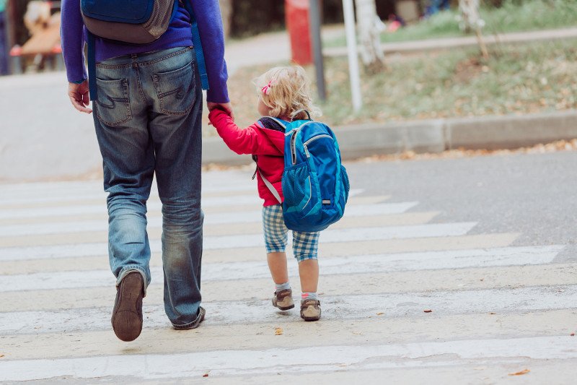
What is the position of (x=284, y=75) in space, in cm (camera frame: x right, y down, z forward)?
(-2, -51, 389)

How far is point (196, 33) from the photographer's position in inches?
144

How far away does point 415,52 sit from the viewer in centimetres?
1332

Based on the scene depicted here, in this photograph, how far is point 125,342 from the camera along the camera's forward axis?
12.5ft

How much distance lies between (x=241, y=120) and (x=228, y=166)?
121 centimetres

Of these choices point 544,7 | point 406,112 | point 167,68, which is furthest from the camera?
point 544,7

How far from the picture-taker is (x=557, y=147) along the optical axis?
954 cm

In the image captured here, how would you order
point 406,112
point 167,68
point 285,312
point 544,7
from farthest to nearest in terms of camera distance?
point 544,7 → point 406,112 → point 285,312 → point 167,68

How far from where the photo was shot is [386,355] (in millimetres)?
3408

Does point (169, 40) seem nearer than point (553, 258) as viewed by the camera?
Yes

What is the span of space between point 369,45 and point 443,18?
411 cm

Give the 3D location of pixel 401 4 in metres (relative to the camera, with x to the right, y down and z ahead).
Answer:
(2.91, -4.84, 22.97)

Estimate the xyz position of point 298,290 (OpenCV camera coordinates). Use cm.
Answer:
(5, 51, 463)

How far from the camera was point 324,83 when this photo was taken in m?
11.6

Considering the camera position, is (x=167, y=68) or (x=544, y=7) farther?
(x=544, y=7)

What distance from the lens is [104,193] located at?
8703 mm

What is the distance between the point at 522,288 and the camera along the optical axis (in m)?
4.32

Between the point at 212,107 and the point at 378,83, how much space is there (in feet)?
27.8

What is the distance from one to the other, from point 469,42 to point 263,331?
32.4 ft

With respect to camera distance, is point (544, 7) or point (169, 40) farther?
point (544, 7)

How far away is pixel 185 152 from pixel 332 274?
1.52 metres

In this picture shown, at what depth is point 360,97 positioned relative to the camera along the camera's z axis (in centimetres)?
1124

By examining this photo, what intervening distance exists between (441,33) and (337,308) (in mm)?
11307
